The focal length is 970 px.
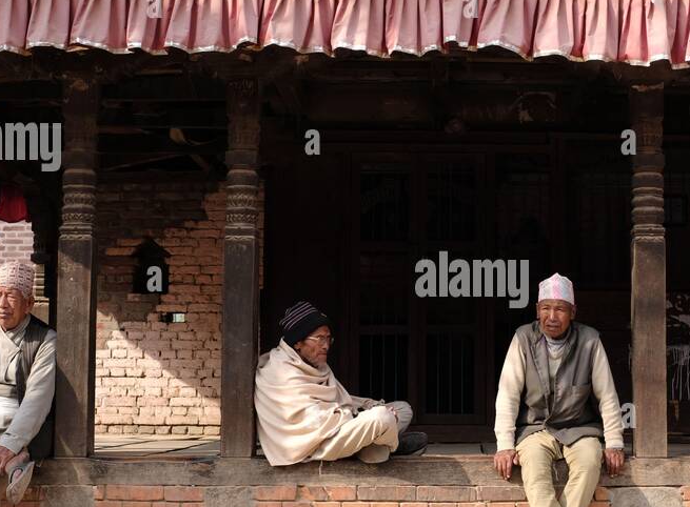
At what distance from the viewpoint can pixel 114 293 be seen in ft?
37.3

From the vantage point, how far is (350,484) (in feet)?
19.5

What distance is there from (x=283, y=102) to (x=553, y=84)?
2310 mm

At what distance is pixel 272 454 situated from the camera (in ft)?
19.8

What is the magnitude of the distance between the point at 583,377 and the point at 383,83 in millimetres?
3806

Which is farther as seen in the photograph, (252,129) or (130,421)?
(130,421)

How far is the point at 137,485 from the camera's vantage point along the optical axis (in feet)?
20.1

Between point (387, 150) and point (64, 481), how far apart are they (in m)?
4.59

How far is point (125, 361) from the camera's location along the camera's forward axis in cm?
1125

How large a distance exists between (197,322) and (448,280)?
132 inches

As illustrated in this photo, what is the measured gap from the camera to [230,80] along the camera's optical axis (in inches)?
257

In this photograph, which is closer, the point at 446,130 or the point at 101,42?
the point at 101,42

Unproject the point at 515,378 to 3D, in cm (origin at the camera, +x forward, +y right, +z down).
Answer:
(581, 104, 76)

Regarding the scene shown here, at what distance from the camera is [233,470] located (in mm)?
6075

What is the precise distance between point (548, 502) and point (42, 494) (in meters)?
3.12

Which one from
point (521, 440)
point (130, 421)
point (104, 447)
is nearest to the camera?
point (521, 440)

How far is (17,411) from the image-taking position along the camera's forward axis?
6080 millimetres

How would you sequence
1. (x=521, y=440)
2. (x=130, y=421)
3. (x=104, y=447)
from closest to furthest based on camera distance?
(x=521, y=440) → (x=104, y=447) → (x=130, y=421)

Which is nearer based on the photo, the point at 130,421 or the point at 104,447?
the point at 104,447

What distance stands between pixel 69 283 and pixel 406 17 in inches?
107

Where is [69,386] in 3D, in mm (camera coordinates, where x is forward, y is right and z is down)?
(6331, -1725, 852)

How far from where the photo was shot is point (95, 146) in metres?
6.64

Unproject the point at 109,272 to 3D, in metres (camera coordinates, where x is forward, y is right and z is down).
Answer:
(11.45, -2.65, 0.24)
